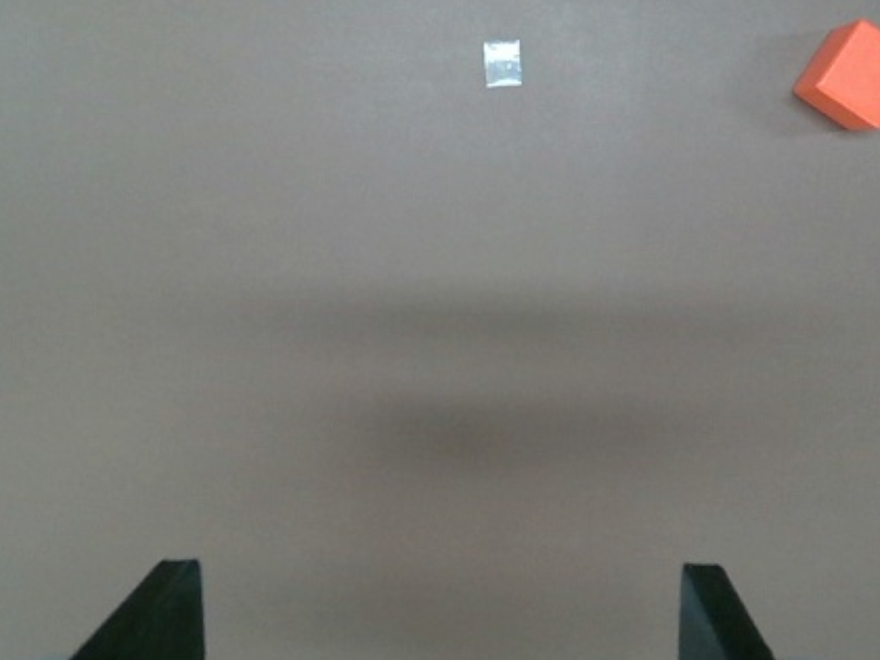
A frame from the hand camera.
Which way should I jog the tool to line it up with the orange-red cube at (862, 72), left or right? right
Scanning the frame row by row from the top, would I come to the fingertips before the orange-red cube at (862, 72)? no
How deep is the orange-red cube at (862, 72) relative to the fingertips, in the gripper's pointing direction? 347 mm
